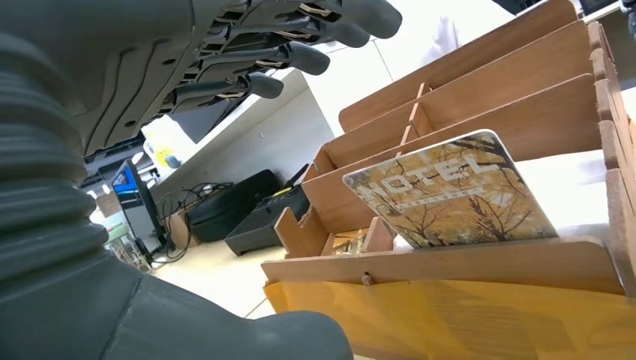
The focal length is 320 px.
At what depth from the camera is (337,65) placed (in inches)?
19.54

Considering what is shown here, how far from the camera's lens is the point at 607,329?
0.093 m

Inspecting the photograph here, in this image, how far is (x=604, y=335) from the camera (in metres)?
0.095

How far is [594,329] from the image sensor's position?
0.096 m
